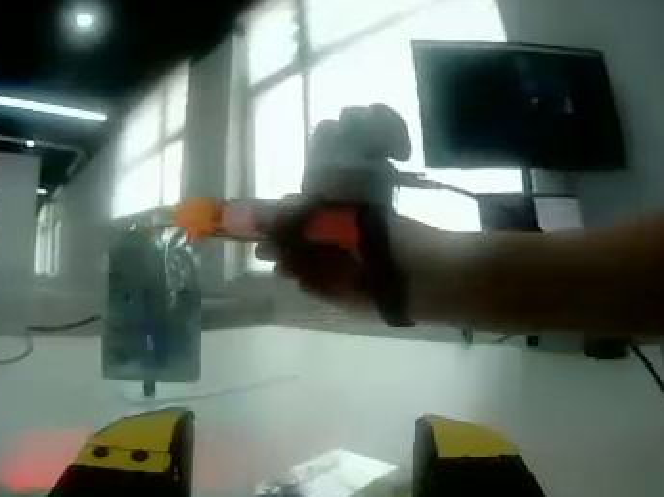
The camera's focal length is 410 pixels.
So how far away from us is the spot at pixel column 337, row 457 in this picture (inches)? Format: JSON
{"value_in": 12.9}
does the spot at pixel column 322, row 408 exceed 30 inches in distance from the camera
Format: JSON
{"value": false}
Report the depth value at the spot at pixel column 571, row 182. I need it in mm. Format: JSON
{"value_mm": 1184}
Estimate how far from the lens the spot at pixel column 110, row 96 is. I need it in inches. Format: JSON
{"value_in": 139.5}
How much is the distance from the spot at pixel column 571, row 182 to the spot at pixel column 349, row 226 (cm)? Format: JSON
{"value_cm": 121.8}
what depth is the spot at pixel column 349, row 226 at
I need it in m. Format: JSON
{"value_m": 0.285}
